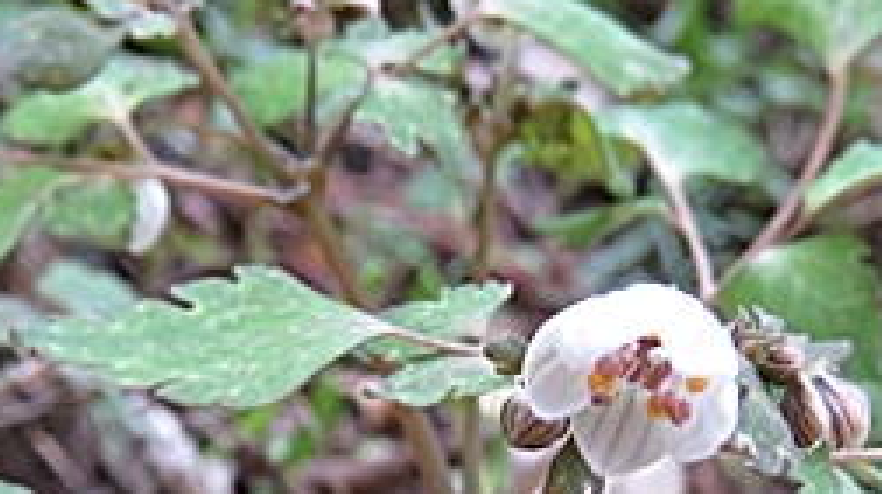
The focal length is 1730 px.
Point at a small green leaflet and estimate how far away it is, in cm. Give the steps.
Location: (229, 338)
Edges: (33, 348), (505, 292)
Span in the image = sqrt((505 - 33)^2 + (348 - 292)^2) = 475 px
Actual span ≈ 1.9 cm
Distance = focal length * actual span / span in the image = 1730 * 1.9 / 475 = 6.9 cm
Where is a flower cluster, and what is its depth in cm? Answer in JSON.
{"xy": [635, 376], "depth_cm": 6.5}
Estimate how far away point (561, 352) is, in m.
0.064
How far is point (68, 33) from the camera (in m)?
0.080
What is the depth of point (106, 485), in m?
0.129
